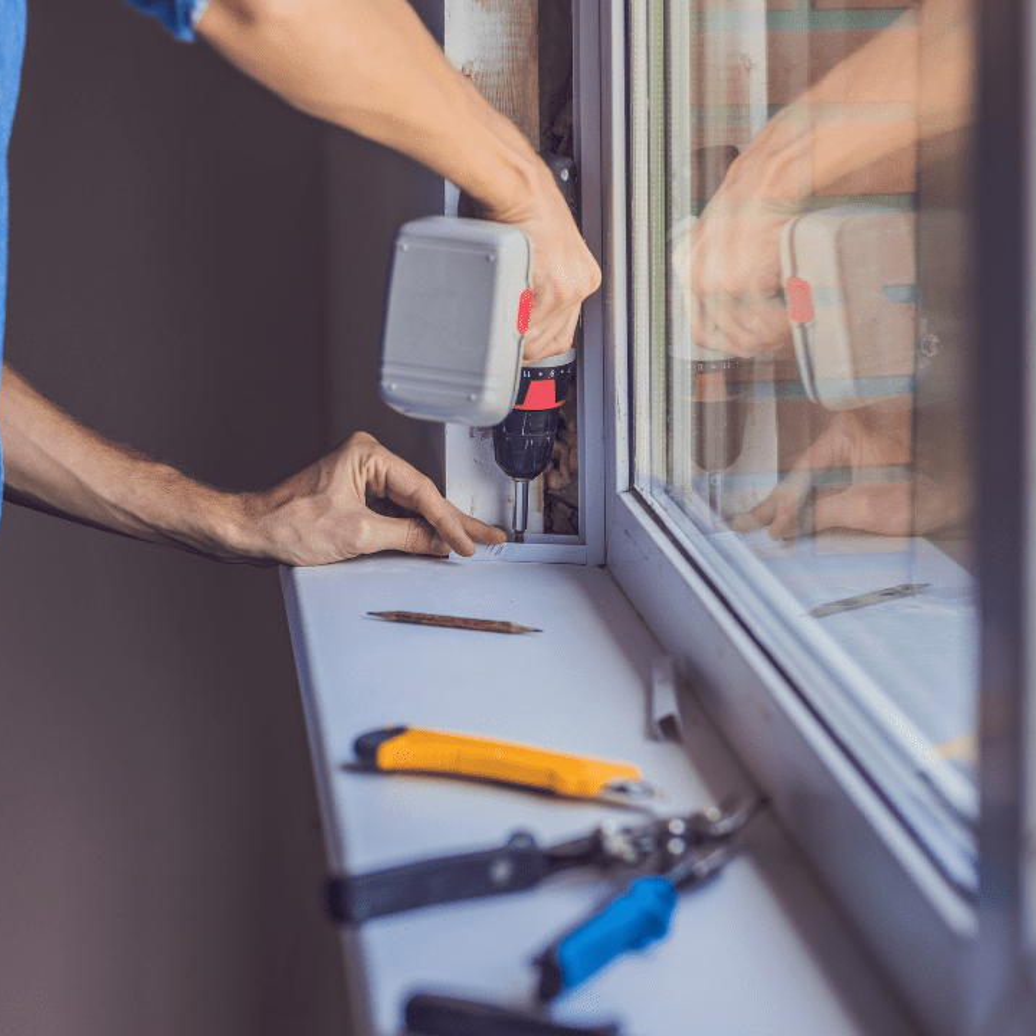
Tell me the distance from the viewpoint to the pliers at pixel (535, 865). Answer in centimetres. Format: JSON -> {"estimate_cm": 70.1}
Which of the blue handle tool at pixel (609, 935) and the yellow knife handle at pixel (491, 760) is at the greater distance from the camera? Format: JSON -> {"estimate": "yellow knife handle"}
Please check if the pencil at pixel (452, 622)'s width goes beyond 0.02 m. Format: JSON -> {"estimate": false}
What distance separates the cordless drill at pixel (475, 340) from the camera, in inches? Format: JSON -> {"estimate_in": 37.6}
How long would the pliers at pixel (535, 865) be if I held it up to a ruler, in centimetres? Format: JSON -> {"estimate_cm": 21.1}
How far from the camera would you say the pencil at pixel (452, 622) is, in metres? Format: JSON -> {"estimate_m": 1.063}
